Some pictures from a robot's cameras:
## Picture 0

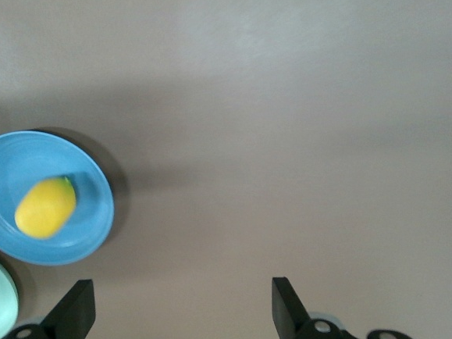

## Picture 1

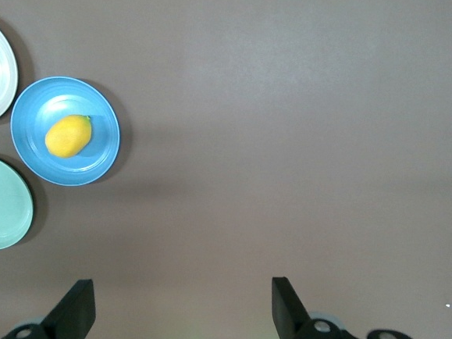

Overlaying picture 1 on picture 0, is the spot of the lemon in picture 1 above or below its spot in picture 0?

Above.

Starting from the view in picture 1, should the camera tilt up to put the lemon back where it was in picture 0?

Yes.

